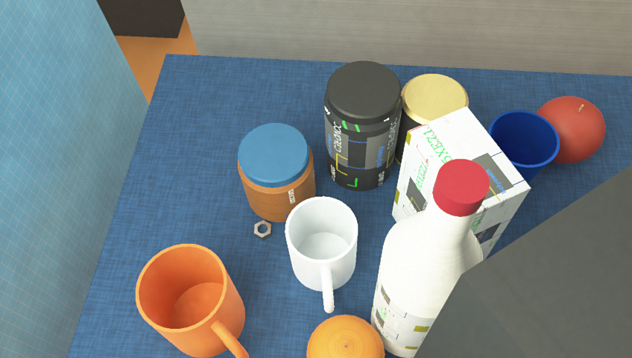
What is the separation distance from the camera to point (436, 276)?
36.5cm

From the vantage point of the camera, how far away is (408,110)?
0.57 meters

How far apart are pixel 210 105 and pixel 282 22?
0.23 meters

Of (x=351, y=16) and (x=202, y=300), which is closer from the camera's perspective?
(x=202, y=300)

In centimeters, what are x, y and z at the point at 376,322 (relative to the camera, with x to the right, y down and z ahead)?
(6.0, 14.1, 51.4)

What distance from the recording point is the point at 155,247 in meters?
0.62

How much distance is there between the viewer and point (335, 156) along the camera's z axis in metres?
0.59

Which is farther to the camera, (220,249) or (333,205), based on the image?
(220,249)

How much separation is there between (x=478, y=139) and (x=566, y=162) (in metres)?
0.21

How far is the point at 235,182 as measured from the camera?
657 millimetres

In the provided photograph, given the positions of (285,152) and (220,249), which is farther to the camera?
(220,249)

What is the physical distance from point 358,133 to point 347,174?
87mm

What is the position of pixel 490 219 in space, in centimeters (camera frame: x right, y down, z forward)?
(15.5, 3.6, 46.6)

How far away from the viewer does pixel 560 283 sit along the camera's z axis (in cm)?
25.1

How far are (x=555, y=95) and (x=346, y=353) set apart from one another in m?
0.46

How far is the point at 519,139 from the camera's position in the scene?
62.0 cm

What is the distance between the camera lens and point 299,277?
57.5 cm
